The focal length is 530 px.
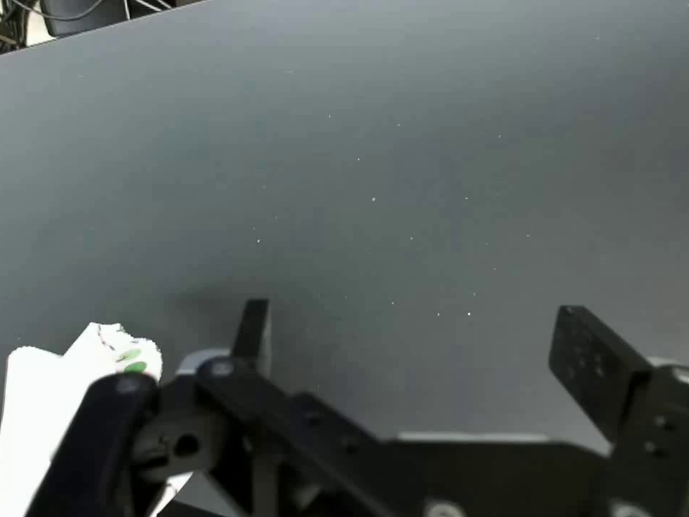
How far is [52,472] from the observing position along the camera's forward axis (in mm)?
83

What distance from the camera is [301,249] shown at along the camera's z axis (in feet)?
1.71

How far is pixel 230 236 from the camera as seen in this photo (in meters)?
0.50

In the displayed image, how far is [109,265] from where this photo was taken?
475 mm

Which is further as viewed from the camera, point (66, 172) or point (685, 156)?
point (685, 156)

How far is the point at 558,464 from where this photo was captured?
3.65 inches

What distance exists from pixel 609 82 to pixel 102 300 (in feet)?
1.81

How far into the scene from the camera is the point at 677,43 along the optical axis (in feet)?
1.88

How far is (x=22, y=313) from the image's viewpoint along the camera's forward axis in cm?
46.6

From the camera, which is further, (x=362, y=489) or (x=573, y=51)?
(x=573, y=51)

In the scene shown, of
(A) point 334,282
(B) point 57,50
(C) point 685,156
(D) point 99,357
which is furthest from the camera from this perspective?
(C) point 685,156

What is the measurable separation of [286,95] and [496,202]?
9.70 inches

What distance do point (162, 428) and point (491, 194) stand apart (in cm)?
50.3

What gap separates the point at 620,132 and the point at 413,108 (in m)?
0.24

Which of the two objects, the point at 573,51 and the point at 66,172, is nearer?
the point at 66,172

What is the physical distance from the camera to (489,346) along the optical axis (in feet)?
2.02

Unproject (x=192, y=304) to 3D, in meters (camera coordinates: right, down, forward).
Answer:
(-0.148, 0.045, 0.506)

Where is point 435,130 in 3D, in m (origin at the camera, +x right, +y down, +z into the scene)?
(0.088, -0.126, 0.523)

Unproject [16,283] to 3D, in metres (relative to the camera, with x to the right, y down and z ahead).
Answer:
(-0.295, 0.022, 0.457)

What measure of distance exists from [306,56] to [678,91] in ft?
1.34

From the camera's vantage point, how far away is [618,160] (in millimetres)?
591

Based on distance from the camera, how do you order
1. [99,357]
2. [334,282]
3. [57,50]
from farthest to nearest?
[334,282]
[57,50]
[99,357]

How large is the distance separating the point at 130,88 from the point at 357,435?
0.43 m
